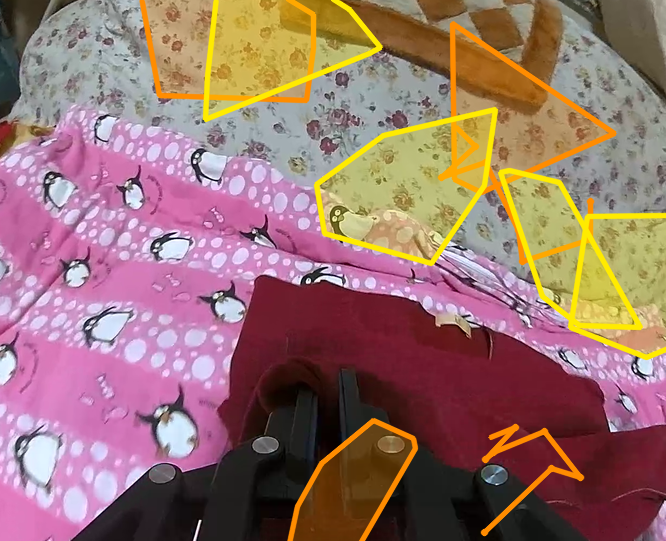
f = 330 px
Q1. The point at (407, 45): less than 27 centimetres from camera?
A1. No.

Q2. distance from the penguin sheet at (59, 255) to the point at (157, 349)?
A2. 19 centimetres.

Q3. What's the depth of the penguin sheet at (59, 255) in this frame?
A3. 29 centimetres.

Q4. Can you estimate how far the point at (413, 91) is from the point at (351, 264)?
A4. 25 centimetres.

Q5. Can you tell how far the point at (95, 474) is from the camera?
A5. 15 centimetres.

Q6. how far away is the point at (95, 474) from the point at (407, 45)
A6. 55 centimetres.

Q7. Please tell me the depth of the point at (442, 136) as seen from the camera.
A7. 42 centimetres.

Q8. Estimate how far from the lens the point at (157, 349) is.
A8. 25 centimetres.

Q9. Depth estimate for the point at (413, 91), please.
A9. 40 centimetres.

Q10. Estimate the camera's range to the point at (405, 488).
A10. 6 centimetres.

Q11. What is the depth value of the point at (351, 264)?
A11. 40 centimetres.

